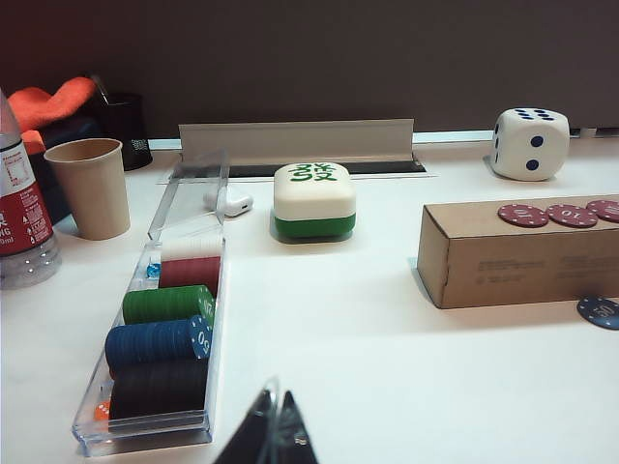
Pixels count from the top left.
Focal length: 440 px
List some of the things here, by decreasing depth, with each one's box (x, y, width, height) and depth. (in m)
black mesh pen holder: [96, 93, 56, 78]; 0.644 m
large white die: [490, 108, 80, 73]; 0.581 m
orange cloth: [8, 76, 88, 78]; 0.577 m
white earbud: [203, 186, 50, 32]; 0.523 m
brown paper cup: [44, 138, 87, 102]; 0.443 m
plastic bottle: [0, 89, 61, 200]; 0.396 m
poker chip: [497, 204, 51, 23]; 0.364 m
poker chip: [546, 204, 52, 24]; 0.361 m
brown cardboard box: [418, 195, 201, 113]; 0.346 m
poker chip: [94, 400, 16, 20]; 0.267 m

